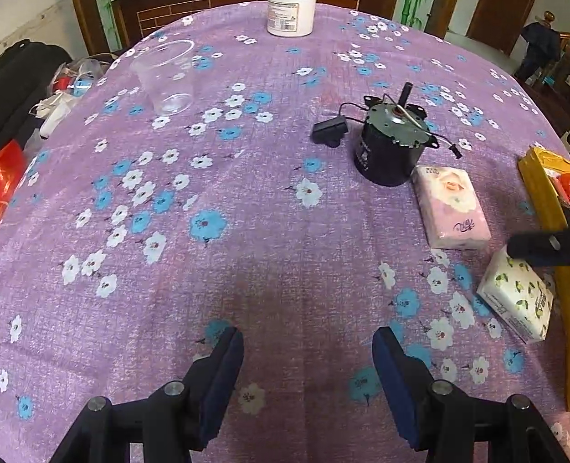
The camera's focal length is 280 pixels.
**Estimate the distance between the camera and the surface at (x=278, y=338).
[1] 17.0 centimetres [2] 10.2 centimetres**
[1]

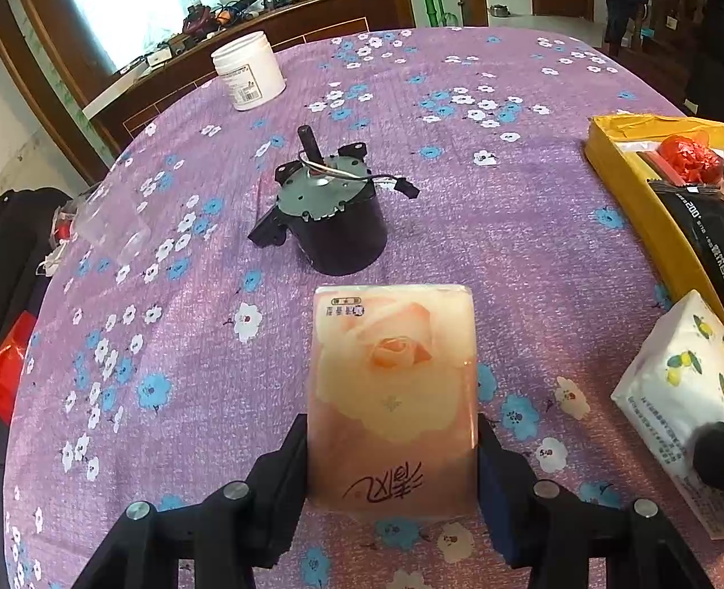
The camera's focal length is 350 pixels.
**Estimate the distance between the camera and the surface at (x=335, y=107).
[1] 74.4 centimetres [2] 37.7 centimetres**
[2]

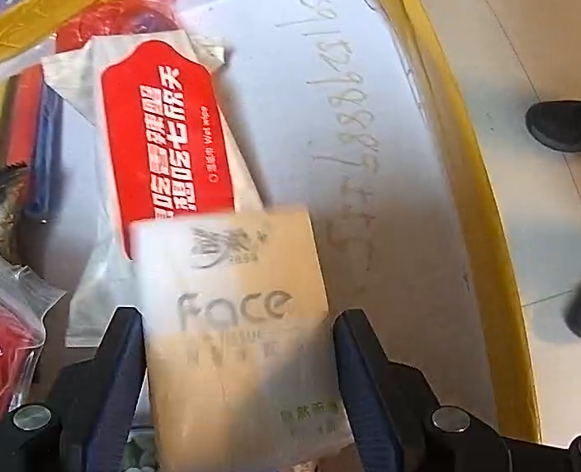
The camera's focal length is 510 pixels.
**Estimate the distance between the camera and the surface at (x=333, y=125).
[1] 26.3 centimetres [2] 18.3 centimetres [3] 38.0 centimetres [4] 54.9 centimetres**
[2]

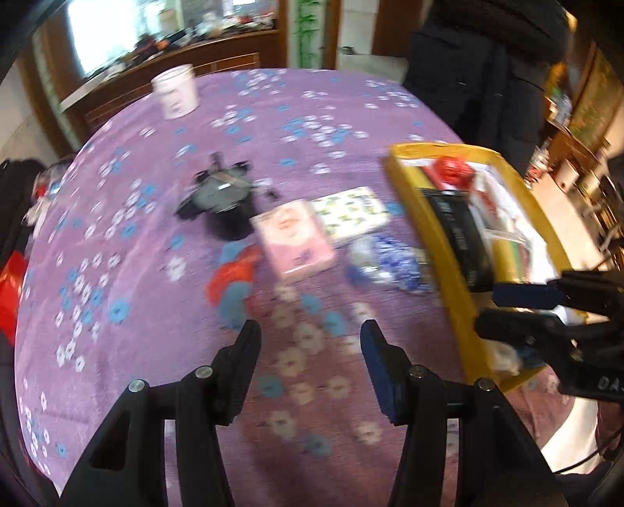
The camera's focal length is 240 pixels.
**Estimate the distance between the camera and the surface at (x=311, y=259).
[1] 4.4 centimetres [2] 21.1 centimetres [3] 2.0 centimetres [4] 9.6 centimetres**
[2]

